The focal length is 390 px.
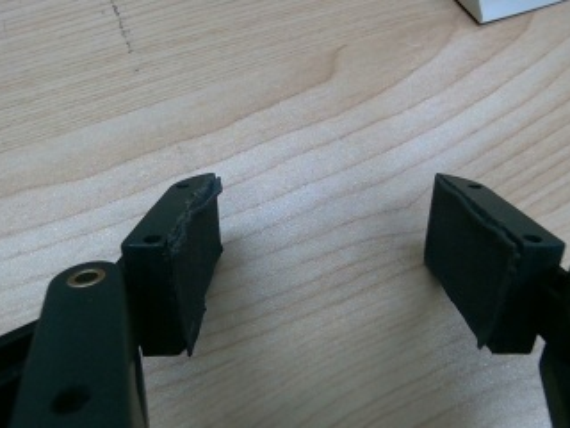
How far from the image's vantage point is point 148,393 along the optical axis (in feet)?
0.305

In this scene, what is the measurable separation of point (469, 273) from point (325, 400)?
0.045 meters

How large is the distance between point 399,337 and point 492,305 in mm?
31

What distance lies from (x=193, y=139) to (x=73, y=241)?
0.046 m

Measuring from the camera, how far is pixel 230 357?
0.096m

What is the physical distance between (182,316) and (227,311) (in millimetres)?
30

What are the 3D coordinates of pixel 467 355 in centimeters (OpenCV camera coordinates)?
(4.6, 3.6, 9.5)

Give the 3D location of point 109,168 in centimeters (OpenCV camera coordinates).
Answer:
(-5.4, -1.4, 12.2)

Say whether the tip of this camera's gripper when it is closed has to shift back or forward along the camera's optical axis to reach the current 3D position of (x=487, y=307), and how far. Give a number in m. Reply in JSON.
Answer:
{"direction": "back", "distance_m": 0.034}

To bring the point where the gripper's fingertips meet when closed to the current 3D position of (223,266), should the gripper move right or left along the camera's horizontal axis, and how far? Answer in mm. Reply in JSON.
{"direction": "left", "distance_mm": 26}

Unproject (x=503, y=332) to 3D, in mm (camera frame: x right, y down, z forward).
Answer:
(41, 22, 72)

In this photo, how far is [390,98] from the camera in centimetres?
13.3

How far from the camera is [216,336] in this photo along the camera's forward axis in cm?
9.9

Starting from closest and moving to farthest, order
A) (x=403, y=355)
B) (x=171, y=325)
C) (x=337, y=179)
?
(x=171, y=325) < (x=403, y=355) < (x=337, y=179)

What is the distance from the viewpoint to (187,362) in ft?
0.315

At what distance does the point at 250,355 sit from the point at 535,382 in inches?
2.77

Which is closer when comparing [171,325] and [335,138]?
[171,325]

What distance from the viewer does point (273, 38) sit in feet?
0.482

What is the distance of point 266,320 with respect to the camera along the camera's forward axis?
100 mm

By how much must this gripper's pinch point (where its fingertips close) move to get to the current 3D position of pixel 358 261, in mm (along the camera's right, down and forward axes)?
(12, 18, -1)

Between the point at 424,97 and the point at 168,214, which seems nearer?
the point at 168,214

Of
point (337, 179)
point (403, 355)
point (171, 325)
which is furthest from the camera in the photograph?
point (337, 179)

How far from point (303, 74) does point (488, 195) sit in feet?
0.268

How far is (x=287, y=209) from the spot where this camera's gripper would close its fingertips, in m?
0.011

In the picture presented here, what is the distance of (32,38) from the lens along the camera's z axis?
148 millimetres

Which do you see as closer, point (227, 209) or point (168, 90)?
point (227, 209)

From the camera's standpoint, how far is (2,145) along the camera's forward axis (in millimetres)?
126
